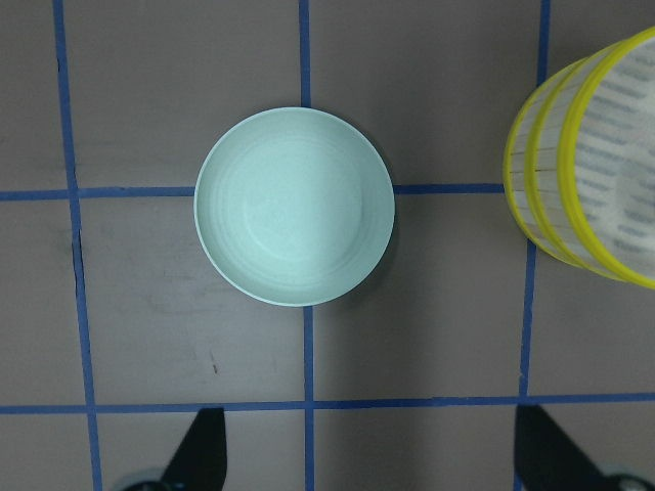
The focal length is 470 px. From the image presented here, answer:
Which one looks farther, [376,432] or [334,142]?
[376,432]

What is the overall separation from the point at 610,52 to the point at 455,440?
42.0cm

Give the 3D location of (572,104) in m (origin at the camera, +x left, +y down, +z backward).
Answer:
(-0.191, -0.111, -0.374)

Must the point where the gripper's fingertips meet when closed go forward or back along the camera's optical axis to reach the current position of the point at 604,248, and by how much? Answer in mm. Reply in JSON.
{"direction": "forward", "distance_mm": 227}

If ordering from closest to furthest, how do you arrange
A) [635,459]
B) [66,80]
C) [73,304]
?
[66,80] → [73,304] → [635,459]

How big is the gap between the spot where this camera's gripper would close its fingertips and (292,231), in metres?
0.351

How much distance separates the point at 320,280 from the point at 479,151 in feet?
0.704

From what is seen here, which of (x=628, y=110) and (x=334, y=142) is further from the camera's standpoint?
(x=334, y=142)

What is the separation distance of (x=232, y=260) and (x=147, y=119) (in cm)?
16.8

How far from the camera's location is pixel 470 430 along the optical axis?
0.541 metres

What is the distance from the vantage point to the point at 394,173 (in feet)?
1.630

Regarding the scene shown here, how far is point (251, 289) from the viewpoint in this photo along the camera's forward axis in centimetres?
48.8

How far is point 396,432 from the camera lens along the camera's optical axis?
0.539 metres

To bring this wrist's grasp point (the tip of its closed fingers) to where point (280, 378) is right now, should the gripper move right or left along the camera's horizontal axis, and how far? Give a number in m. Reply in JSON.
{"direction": "left", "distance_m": 0.069}

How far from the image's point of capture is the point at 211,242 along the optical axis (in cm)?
48.4

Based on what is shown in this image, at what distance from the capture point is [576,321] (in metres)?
0.525

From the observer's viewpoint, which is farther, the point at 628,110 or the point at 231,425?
the point at 231,425

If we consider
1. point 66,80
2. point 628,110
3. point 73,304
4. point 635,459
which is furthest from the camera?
point 635,459

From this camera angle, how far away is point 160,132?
485mm

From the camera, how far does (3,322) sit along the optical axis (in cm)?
50.8

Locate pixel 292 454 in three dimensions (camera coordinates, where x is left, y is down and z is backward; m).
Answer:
(0.045, 0.240, -0.539)

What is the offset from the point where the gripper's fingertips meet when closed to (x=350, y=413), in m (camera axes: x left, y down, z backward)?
(-0.009, 0.133, -0.374)

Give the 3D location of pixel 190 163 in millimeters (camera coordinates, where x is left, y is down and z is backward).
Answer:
(146, -84, -490)

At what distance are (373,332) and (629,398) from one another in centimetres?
30.8

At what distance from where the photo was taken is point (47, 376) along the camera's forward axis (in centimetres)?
51.8

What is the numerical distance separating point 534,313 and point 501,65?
267 mm

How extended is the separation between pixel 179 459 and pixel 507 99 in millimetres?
477
